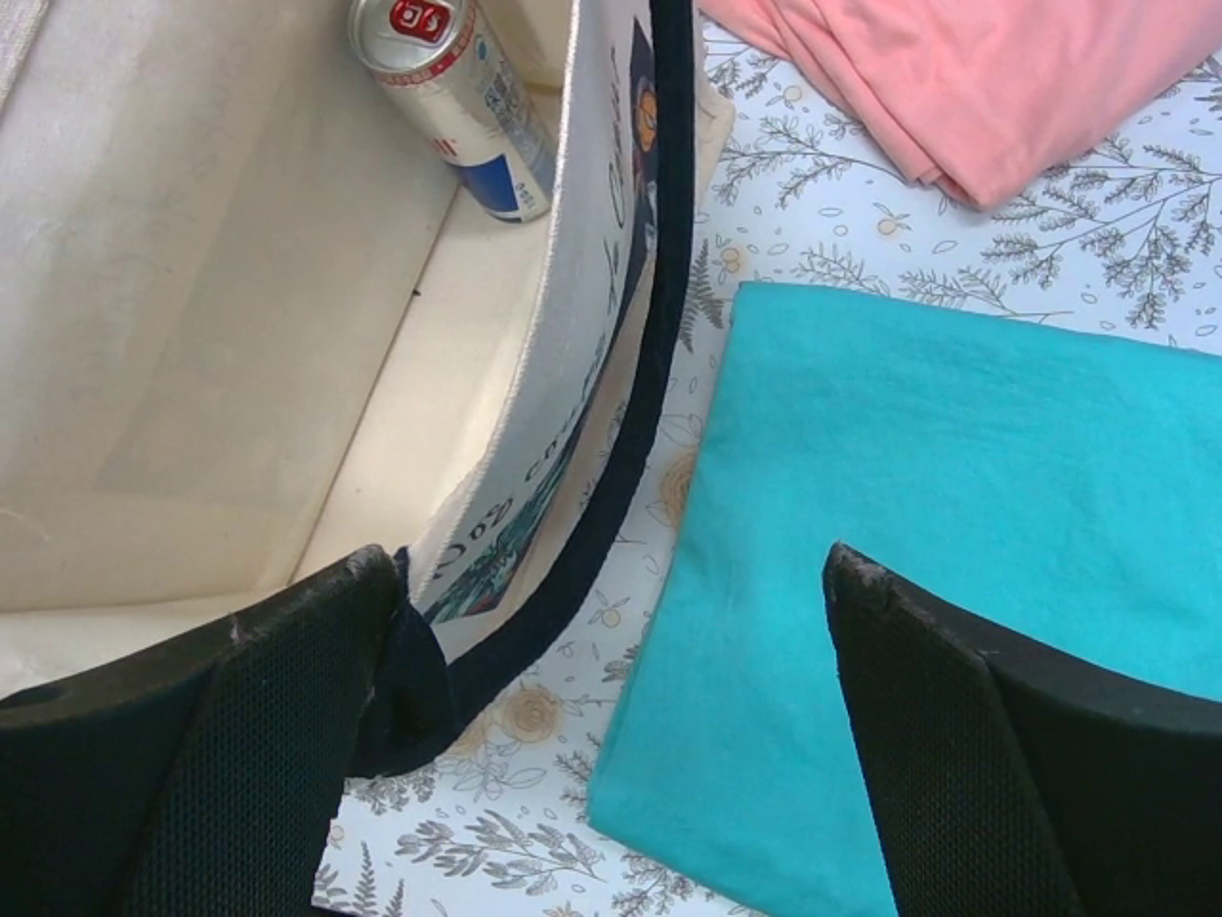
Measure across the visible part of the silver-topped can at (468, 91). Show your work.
Real size ≈ 4.7 cm
Edges: (422, 129), (507, 61)
Size in the image = √((507 - 422)² + (129 - 61)²) = 109 px
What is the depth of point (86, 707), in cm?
7.0
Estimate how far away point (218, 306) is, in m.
0.293
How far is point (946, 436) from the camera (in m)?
0.323
